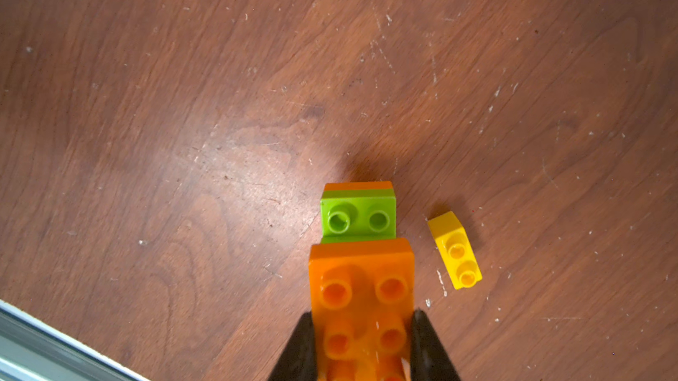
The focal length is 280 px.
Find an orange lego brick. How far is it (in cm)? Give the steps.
Pixel: (362, 274)
Edges: (315, 331), (410, 331)
Size in pixels = 410 - 315 = 95 px
True size: about 2.9 cm
Distance from the camera = focal length * true size / size in pixels = 280 * 2.9 / 95 = 8.5 cm
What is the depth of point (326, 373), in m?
0.087
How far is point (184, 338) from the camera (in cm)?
18.2
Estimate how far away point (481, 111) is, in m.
0.146
